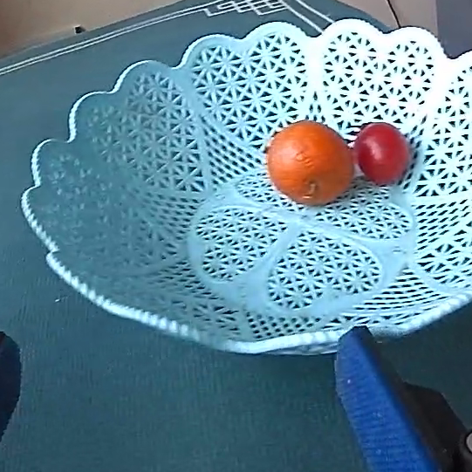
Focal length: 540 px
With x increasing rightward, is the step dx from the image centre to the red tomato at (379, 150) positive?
yes

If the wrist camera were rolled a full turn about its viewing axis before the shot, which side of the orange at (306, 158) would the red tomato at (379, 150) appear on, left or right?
right

